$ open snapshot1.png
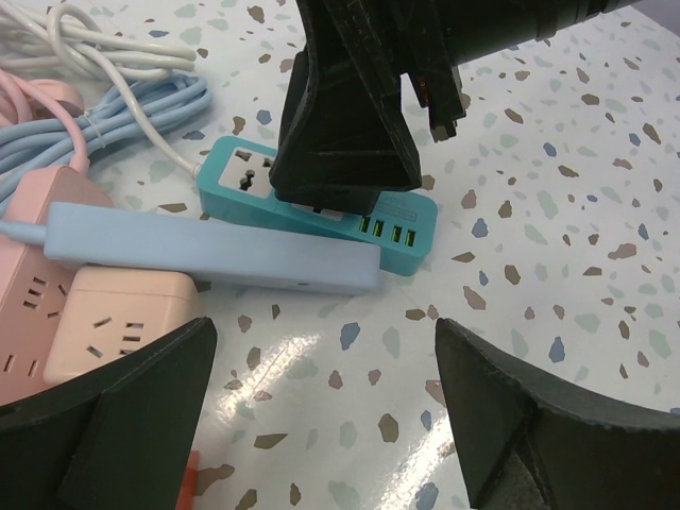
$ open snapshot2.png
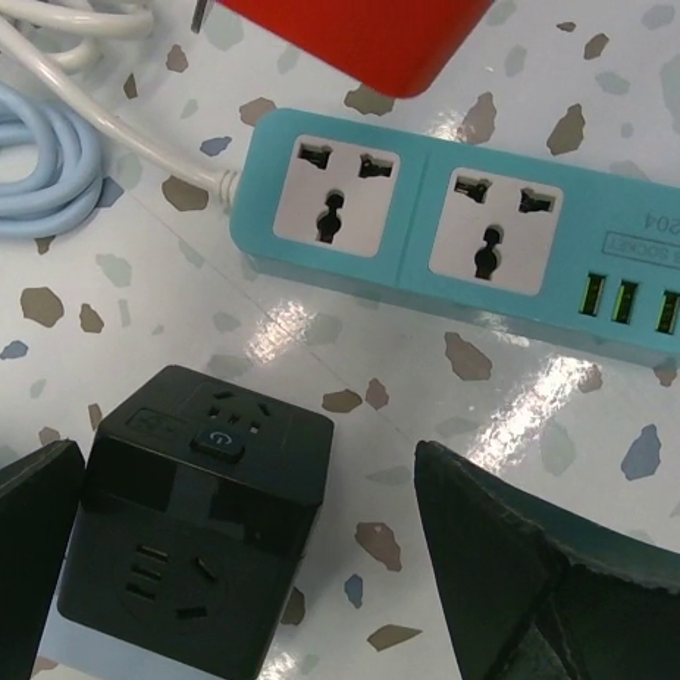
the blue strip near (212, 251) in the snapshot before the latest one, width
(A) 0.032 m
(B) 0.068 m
A
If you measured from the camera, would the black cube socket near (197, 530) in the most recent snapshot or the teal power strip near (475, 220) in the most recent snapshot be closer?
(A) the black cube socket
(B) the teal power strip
A
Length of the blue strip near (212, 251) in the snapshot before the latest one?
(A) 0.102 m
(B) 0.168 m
B
